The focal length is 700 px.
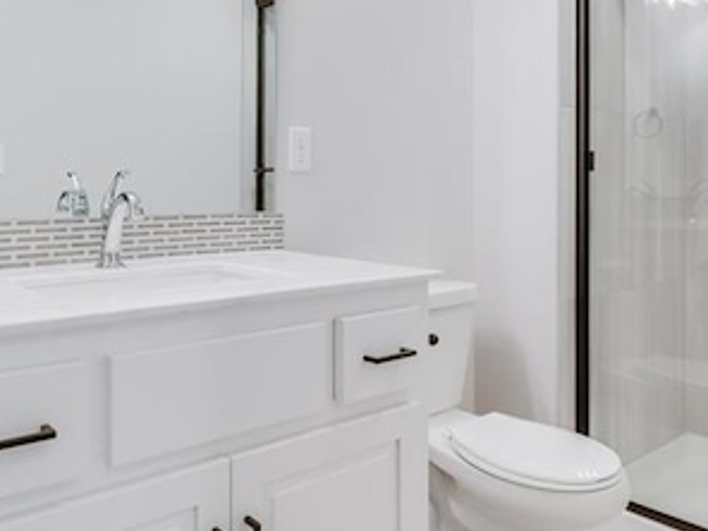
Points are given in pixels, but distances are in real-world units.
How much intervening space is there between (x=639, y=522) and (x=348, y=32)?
1.82m

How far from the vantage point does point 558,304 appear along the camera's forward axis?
7.74ft

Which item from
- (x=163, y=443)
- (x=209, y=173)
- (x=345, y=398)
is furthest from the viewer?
(x=209, y=173)

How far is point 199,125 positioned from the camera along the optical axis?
1.79m

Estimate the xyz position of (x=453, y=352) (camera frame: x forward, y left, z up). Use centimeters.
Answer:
(210, -28, -25)

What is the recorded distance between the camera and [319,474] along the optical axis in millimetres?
1285

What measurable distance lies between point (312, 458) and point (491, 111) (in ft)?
5.24

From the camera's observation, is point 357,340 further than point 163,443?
Yes

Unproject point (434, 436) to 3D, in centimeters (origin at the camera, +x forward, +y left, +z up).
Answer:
(192, -20, -44)

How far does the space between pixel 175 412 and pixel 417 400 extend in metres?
0.56

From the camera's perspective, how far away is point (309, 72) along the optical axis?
1.95 meters

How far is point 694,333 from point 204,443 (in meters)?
2.16

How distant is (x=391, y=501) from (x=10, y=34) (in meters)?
1.25

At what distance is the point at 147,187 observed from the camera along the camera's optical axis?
168 cm

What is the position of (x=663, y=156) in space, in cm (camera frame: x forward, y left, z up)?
(252, -108, 39)

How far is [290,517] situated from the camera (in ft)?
4.08

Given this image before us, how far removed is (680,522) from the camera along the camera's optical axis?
239 cm

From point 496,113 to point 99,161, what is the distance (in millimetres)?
1433

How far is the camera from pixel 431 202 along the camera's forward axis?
7.80ft

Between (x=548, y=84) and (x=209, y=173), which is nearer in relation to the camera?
(x=209, y=173)

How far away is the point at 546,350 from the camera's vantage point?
2391 millimetres

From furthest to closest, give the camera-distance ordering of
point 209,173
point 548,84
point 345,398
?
point 548,84 > point 209,173 > point 345,398

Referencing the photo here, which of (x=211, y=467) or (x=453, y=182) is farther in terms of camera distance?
(x=453, y=182)
